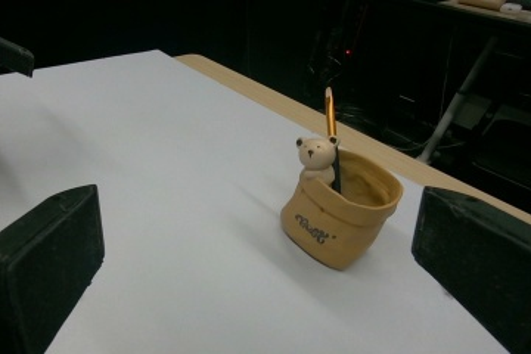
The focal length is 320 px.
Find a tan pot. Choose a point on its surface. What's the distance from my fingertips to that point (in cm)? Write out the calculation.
Where the fingertips would meet: at (254, 201), depth ~ 11.2 cm
Tan pot: at (332, 223), depth ~ 24.7 cm
Ahead = object depth - fingertip depth = 24.7 - 11.2 = 13.5 cm
Right of the fingertips ~ 7.1 cm
Down from the fingertips ~ 2.7 cm
Straight-line distance = sqrt(ahead**2 + right**2 + down**2) = sqrt(13.5**2 + 7.1**2 + 2.7**2) = 15.5 cm
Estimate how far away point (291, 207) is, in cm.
28.2
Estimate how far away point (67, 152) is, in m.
0.369
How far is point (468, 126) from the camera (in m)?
1.363
